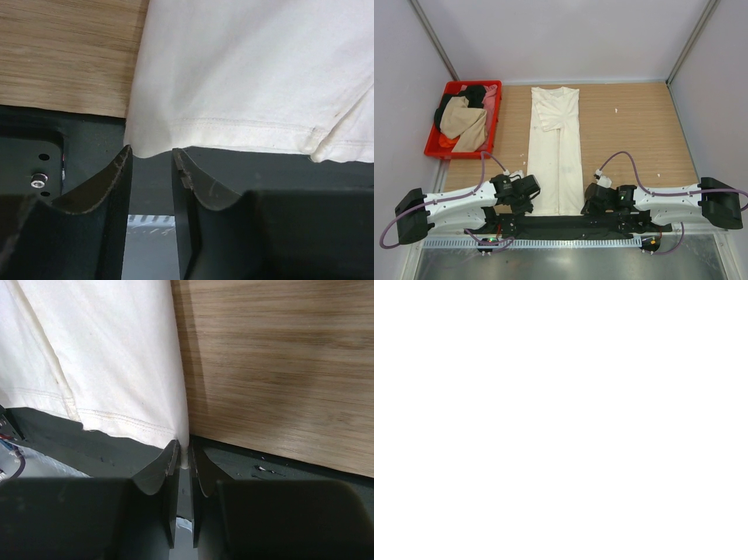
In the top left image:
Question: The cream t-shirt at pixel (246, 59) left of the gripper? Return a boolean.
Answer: false

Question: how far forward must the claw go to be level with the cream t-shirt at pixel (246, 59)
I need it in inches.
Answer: 1.2

